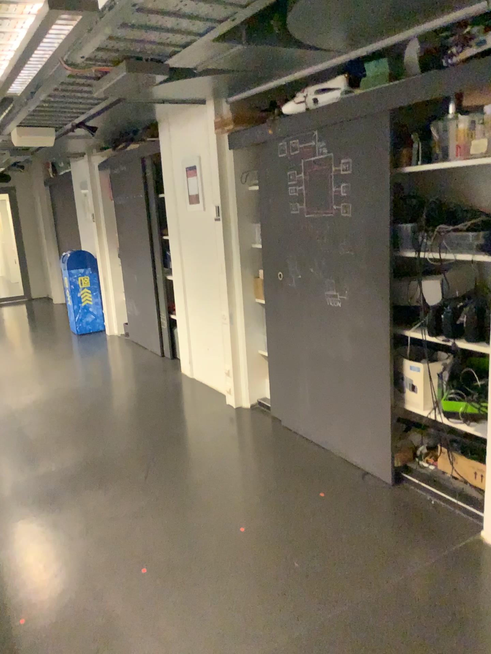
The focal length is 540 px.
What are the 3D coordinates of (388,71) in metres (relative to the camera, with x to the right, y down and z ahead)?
(0.67, -1.15, 2.51)

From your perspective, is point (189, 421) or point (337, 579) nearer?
point (337, 579)

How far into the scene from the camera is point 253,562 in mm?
2330

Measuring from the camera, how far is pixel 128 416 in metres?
4.13

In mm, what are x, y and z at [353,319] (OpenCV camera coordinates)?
(586, -3, 2932)

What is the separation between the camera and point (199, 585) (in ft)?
7.25

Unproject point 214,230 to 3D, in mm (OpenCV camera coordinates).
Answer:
(-216, -657, 3961)

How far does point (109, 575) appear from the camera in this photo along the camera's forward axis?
2314 millimetres

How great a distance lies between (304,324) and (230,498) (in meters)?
1.12

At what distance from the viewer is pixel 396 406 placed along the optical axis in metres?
3.06

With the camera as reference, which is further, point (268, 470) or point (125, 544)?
point (268, 470)

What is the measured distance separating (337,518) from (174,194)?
308cm

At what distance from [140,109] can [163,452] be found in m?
2.44

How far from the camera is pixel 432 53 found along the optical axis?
2.33 metres

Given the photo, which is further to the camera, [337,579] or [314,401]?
[314,401]

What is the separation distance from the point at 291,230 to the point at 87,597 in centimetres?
221

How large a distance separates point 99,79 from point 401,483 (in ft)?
8.11

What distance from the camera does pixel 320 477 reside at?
3016 millimetres

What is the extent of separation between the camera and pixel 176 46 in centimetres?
207

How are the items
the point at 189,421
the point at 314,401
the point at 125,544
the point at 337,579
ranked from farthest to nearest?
the point at 189,421 > the point at 314,401 > the point at 125,544 > the point at 337,579

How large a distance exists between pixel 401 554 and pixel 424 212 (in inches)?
66.8

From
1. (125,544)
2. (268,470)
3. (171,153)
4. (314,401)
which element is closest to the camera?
(125,544)

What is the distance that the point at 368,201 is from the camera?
8.84 ft
